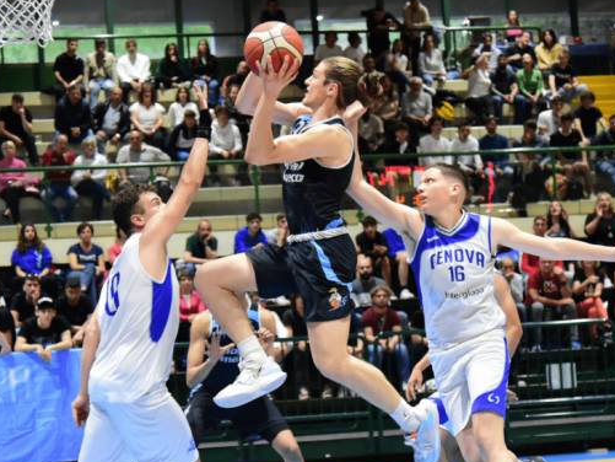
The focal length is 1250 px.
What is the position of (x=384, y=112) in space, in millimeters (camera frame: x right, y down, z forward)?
(1282, -1967, 20743)

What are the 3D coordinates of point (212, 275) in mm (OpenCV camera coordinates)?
(-571, 271, 7511)

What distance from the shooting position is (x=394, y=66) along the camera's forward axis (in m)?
22.8

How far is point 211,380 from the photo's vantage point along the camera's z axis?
10694mm

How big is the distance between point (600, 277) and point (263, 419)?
8111 mm

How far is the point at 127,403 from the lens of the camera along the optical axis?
22.6 feet

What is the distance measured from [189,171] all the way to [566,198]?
41.8 feet

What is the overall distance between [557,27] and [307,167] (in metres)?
23.0

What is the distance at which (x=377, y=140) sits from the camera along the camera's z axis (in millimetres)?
20019

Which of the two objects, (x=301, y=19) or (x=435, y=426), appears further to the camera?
(x=301, y=19)

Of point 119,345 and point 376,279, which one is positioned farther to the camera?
point 376,279

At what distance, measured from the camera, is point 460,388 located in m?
7.75

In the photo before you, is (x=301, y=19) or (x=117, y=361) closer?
(x=117, y=361)

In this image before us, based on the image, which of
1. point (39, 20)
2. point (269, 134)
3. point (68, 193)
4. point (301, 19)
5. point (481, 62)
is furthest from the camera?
point (301, 19)

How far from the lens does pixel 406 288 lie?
1687 centimetres

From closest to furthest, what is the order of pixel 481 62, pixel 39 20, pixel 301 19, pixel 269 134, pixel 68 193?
pixel 269 134 < pixel 39 20 < pixel 68 193 < pixel 481 62 < pixel 301 19

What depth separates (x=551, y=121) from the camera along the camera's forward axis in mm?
21776

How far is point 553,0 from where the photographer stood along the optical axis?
29709mm

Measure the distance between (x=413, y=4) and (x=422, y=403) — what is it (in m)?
18.2

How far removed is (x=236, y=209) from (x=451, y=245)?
9958 millimetres

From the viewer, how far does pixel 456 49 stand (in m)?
25.0

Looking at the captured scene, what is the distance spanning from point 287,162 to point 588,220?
37.4 feet

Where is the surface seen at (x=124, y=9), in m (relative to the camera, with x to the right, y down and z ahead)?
(-4.06, -4.92, 27.47)
